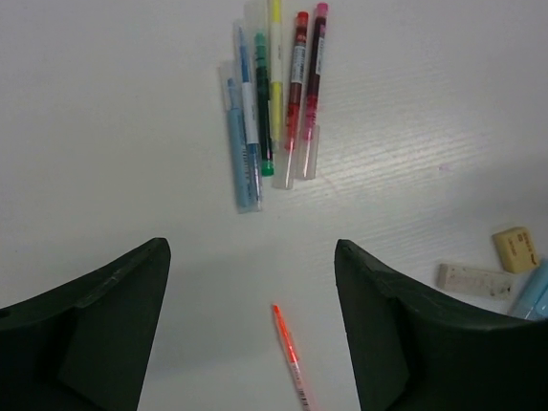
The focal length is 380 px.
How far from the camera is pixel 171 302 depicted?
0.29 m

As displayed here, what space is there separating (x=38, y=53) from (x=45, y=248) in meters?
0.16

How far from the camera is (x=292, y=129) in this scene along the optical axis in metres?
0.29

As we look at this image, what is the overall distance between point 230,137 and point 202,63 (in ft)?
0.21

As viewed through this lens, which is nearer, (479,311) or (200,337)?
(479,311)

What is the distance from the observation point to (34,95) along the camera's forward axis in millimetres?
288

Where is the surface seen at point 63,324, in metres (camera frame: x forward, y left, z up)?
(0.072, 0.042, -0.023)

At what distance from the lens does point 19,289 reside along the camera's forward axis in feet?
0.94

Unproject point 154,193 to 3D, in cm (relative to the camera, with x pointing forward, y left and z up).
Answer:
(29.1, 9.4, 0.9)

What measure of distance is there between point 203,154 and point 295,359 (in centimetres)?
17.6

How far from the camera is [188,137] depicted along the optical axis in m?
0.29

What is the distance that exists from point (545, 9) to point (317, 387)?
14.06 inches

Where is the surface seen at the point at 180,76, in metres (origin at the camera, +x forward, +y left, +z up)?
(0.293, 0.074, 0.102)

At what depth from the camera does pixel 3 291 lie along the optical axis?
28.5 cm

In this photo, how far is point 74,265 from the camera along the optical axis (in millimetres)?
287

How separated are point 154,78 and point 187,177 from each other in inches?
3.26

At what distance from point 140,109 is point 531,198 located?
0.32 metres

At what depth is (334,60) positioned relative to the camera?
0.30 m

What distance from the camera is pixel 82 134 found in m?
0.29

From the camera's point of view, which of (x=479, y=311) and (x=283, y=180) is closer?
(x=479, y=311)

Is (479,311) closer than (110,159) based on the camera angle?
Yes
